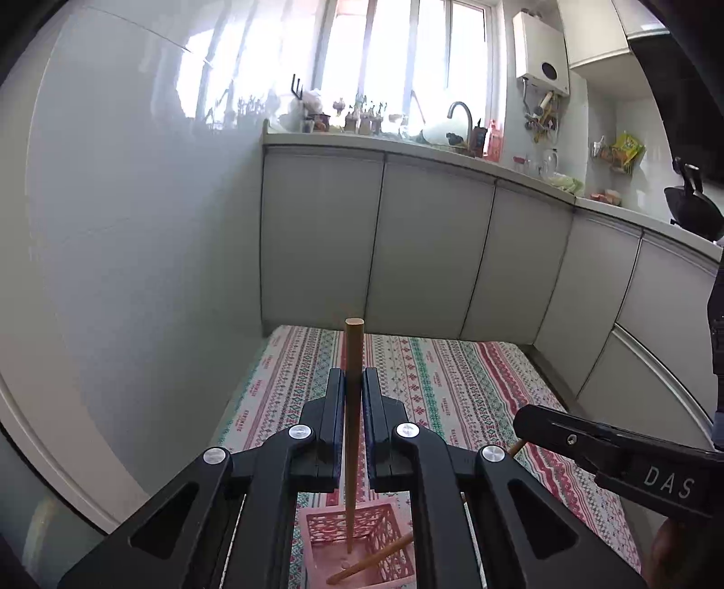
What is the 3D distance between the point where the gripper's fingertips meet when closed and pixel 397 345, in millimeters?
460

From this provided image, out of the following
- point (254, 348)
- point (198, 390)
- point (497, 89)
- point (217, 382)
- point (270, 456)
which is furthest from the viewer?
point (497, 89)

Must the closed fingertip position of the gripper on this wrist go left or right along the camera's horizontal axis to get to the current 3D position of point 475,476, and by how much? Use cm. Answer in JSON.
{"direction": "right", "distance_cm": 3.5}

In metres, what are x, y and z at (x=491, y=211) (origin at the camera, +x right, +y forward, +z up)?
(0.492, 0.866, 0.336)

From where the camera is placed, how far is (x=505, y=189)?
0.83 m

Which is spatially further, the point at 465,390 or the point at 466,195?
the point at 466,195

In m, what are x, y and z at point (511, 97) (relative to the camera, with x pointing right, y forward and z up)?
(0.903, 1.057, 1.193)

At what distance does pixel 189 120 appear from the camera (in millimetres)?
373

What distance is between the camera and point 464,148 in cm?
110.4

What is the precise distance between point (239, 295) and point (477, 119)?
1.55 meters

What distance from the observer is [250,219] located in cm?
81.4

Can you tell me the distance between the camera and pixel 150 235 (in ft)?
1.19

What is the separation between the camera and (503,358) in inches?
22.26

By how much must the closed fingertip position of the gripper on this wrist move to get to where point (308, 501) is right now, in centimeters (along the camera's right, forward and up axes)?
(-5.1, 12.4, -18.6)

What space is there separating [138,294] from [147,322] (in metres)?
0.06

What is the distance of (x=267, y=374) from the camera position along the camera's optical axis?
0.45 m

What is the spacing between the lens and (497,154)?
125.1 cm

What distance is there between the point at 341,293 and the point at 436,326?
1.294 feet

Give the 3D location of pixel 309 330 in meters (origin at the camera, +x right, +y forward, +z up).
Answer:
(-0.096, 0.597, -0.053)

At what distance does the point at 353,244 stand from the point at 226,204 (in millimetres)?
452

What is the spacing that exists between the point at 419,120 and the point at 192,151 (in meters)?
1.32

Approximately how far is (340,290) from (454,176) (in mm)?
573

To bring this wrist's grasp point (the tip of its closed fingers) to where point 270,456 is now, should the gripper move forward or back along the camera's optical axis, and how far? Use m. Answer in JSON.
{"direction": "back", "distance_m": 0.062}

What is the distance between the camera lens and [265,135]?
2.474ft

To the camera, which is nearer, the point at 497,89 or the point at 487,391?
the point at 487,391

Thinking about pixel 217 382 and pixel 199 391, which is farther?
pixel 217 382

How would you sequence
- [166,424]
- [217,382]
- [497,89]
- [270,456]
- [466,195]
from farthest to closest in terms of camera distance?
[497,89]
[466,195]
[217,382]
[166,424]
[270,456]
